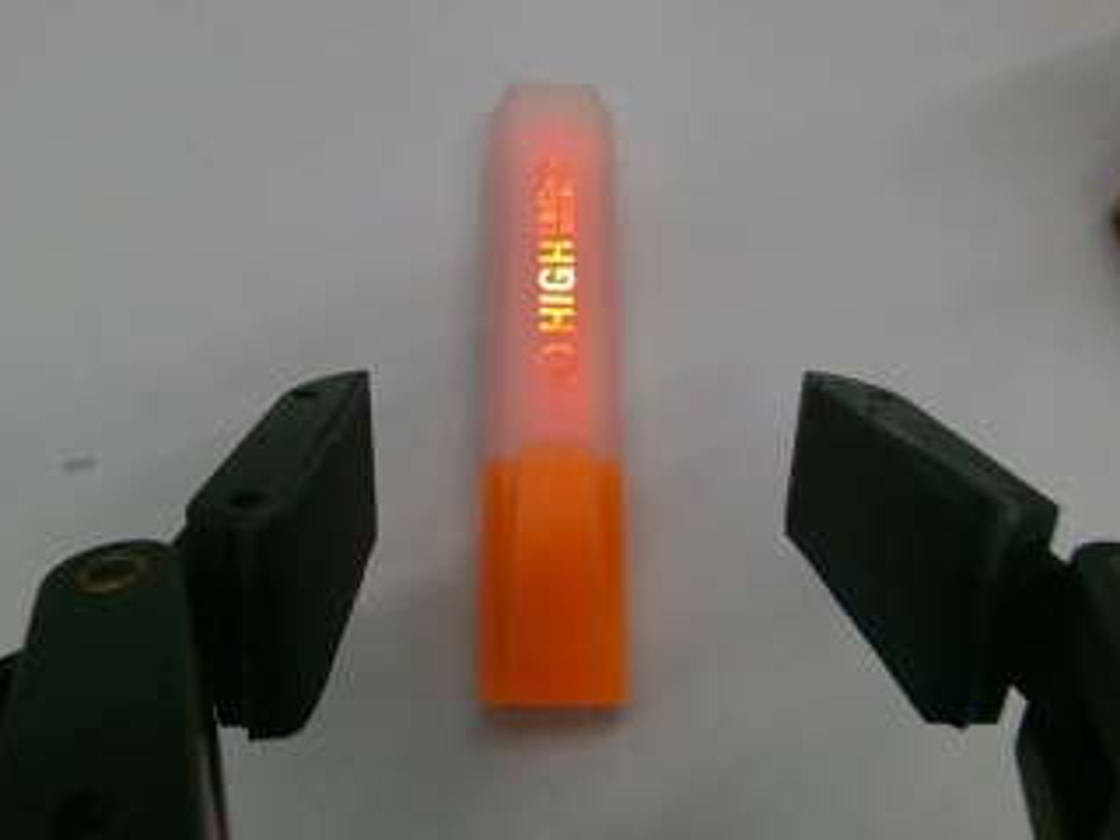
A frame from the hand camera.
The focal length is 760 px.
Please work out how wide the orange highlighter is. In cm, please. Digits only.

2.3

